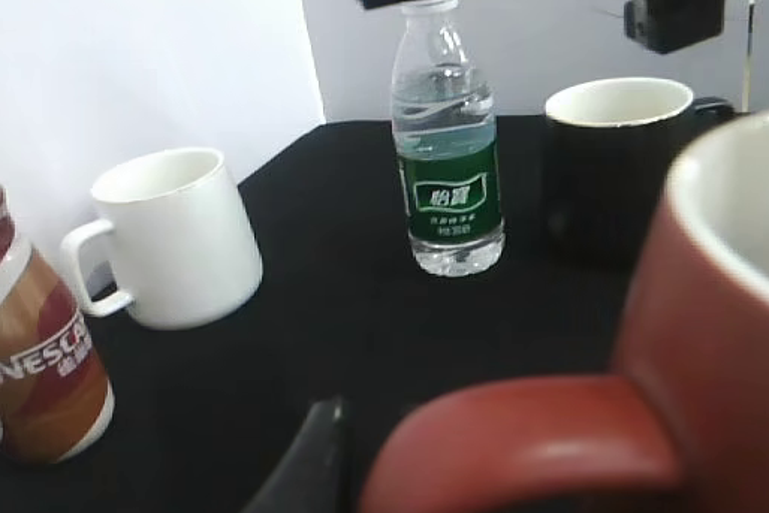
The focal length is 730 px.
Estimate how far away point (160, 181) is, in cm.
49.7
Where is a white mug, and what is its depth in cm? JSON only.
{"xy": [169, 238], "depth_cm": 43.9}
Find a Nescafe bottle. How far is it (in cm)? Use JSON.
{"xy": [20, 331], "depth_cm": 33.7}
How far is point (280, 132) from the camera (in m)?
0.747
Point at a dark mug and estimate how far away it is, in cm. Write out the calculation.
Position in the image: (618, 166)
Edges: (552, 238), (661, 79)
Span in pixels = √((661 - 552)² + (238 - 79)²) = 193 px
Physical span ≈ 11.3 cm
Distance from the camera = focal length × physical span / span in pixels = 730 × 11.3 / 193 = 42.7 cm
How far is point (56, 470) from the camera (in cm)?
35.8
